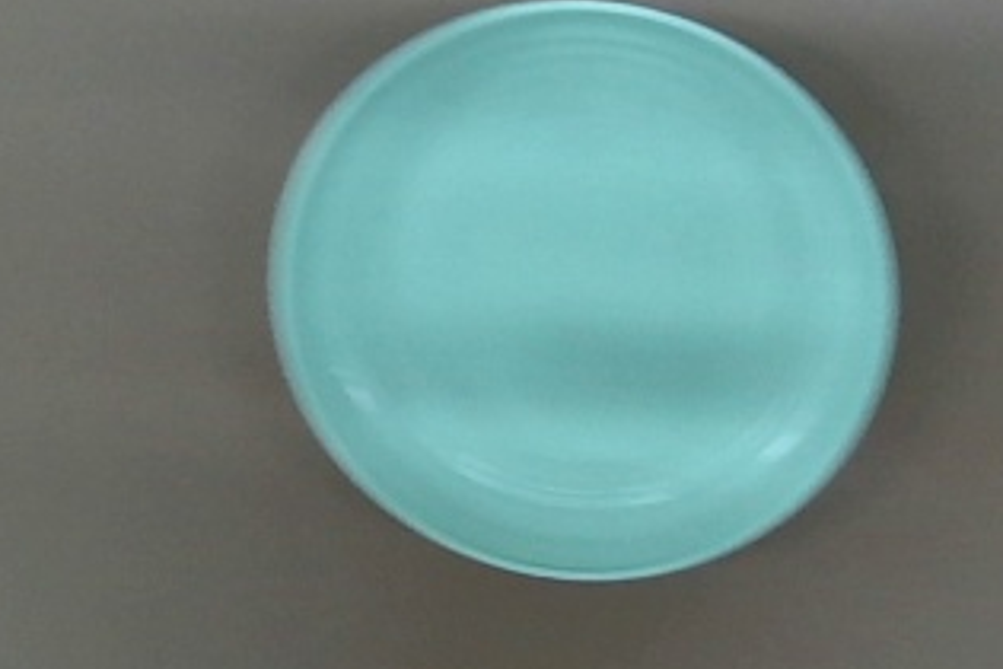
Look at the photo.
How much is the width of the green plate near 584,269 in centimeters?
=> 19.9 cm
